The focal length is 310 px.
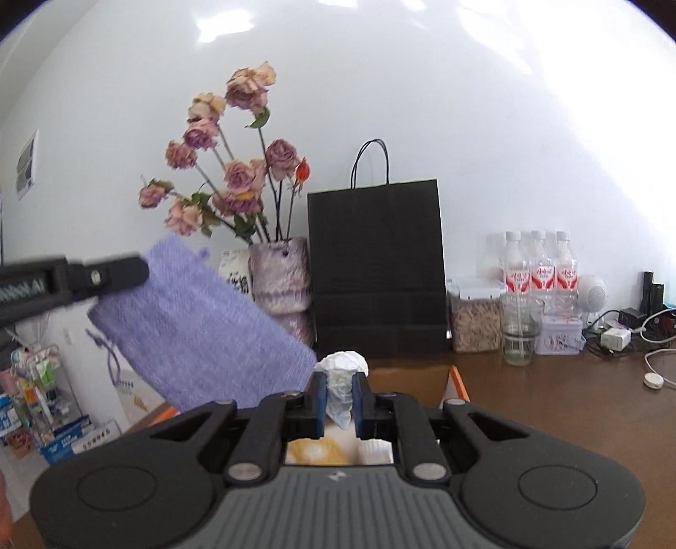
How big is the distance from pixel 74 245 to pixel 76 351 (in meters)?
0.546

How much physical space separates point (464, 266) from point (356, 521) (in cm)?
64.9

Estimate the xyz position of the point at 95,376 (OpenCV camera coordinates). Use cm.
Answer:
(-112.0, 32.9, 110.2)

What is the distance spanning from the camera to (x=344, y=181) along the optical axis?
0.640m

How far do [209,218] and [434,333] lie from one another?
1.607ft

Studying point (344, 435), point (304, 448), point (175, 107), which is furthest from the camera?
point (175, 107)

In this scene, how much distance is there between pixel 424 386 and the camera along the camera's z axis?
37.8cm

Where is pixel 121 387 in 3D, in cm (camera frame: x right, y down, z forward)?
(-89.5, 34.0, 104.1)

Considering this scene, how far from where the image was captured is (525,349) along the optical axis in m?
0.482

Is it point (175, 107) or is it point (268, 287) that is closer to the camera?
point (268, 287)

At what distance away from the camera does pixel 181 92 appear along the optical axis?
0.671m

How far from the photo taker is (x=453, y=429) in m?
0.077

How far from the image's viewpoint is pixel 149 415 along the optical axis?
43.3cm

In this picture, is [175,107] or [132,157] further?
[132,157]

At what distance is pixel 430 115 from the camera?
0.559 meters

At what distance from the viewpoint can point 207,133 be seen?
43.8 centimetres

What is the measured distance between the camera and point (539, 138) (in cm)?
50.6

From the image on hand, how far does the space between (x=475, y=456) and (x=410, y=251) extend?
1.654 feet

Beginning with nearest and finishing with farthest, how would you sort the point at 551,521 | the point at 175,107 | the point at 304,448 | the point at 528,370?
the point at 551,521 < the point at 304,448 < the point at 528,370 < the point at 175,107

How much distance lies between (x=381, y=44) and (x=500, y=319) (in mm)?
656

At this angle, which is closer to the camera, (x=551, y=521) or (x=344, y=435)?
(x=551, y=521)

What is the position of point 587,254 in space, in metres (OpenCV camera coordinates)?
(0.558, -0.113, 0.536)

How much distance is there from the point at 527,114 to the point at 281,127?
56.3 cm
